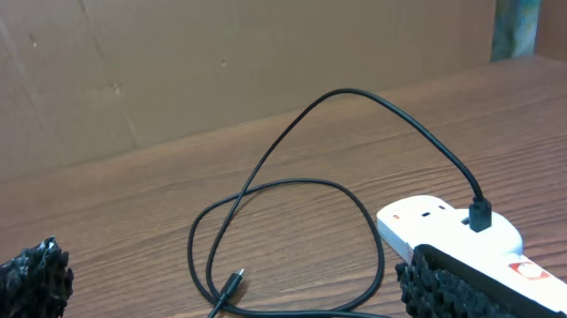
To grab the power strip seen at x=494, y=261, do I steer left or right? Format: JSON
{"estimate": "right"}

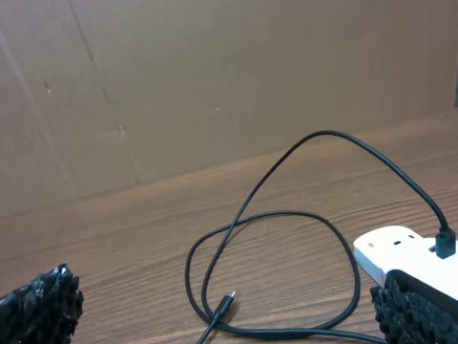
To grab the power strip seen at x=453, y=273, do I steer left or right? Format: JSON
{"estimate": "right"}

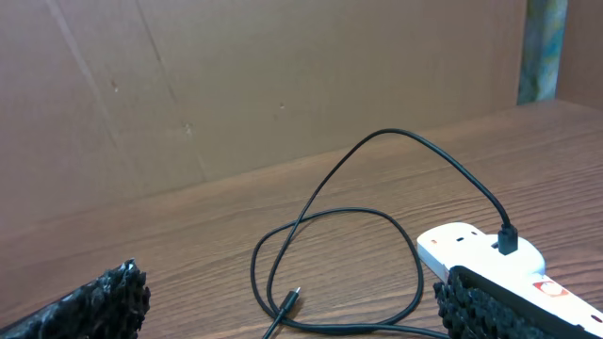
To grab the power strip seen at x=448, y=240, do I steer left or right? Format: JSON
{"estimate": "right"}

